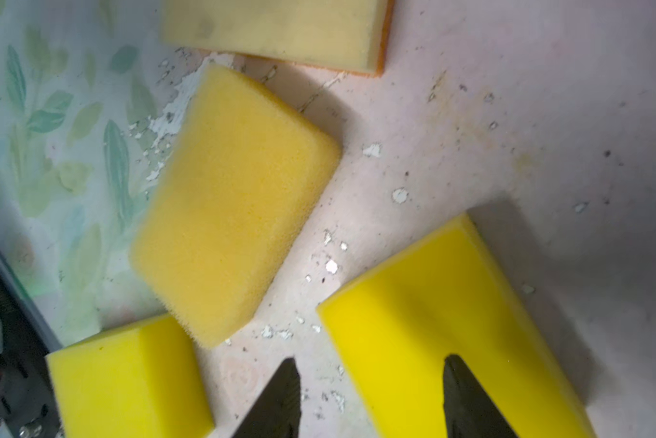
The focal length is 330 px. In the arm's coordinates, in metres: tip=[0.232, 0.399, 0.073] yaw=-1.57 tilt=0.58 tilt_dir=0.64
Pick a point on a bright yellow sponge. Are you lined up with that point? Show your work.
Bright yellow sponge: pixel (457, 336)
Spot straight below the gripper: (392, 330)
Offset right in the image ≈ 0.024 m
Offset up in the image ≈ 0.002 m
Image right, in the arm's axes = (cos(yaw), sin(yaw)) = (cos(-1.57), sin(-1.57)) = (0.001, -1.000)
Image up, in the arm's axes = (-sin(yaw), cos(yaw)) = (1.000, 0.001)
Move = offset right · image right + offset up · image up = 0.024 · (0.001, -1.000) + 0.002 · (1.000, 0.001) = (0.002, -0.024) m
Goal = tip + move = (0.232, 0.399) + (0.002, -0.024) = (0.234, 0.375) m
Distance to move = √(0.002² + (-0.024)²) = 0.024 m
Lined up (within 0.02 m)? 0.024 ≥ 0.02, so no
